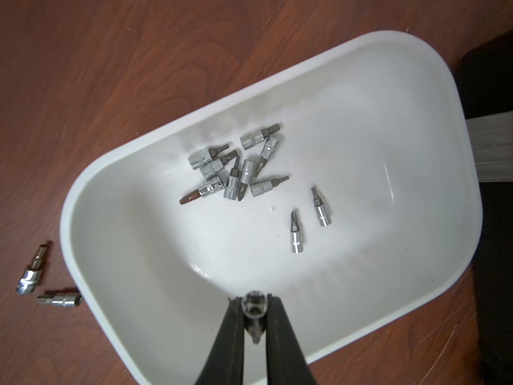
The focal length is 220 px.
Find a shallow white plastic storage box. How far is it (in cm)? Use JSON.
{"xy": [408, 133], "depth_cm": 16.1}
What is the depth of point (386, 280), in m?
0.172
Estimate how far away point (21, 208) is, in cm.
17.5
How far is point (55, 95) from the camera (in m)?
0.166
